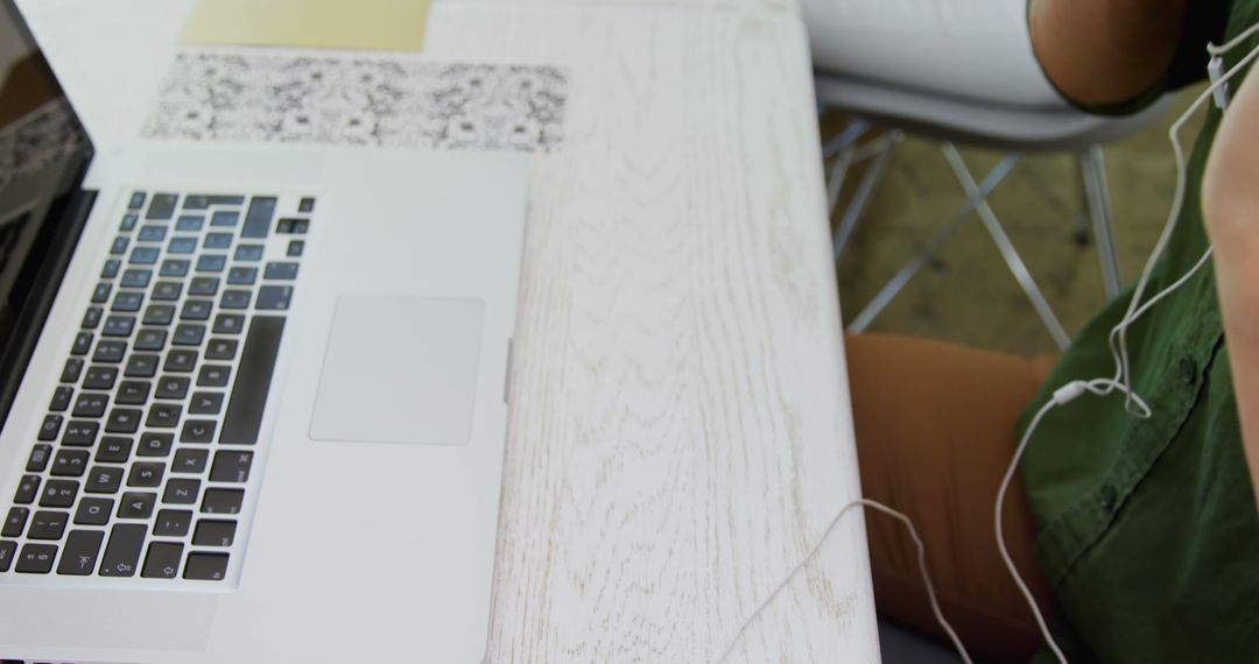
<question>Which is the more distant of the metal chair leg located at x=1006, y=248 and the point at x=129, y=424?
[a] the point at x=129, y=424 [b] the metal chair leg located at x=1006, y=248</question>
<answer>b</answer>
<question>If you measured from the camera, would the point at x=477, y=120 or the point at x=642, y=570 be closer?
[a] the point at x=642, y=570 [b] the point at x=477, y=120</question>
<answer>a</answer>
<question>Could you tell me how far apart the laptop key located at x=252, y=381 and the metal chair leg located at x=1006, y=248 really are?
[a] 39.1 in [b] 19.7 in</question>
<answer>a</answer>
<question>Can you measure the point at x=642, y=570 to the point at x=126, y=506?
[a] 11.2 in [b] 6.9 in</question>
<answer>a</answer>
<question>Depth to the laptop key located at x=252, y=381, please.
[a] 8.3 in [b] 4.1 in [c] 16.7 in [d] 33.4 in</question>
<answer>d</answer>
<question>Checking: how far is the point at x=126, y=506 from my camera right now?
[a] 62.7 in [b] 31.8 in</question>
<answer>b</answer>
